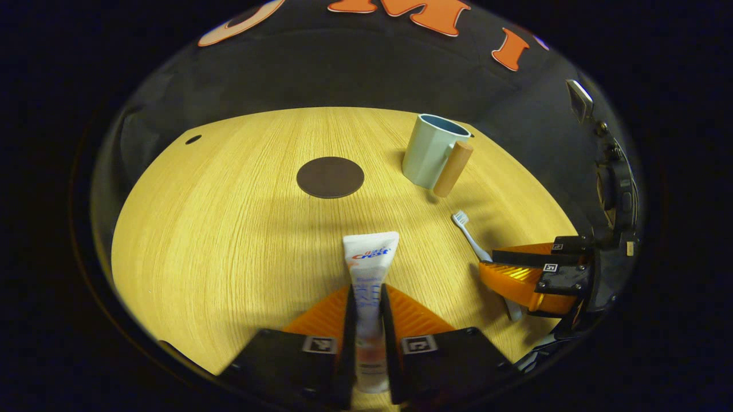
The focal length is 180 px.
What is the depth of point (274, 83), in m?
0.387
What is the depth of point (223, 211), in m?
0.187
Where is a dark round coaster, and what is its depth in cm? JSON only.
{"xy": [329, 178], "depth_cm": 25.1}
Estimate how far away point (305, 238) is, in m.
0.184
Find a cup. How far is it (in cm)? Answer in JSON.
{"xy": [438, 138], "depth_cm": 20.6}
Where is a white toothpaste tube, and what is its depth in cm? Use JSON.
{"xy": [370, 249], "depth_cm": 16.7}
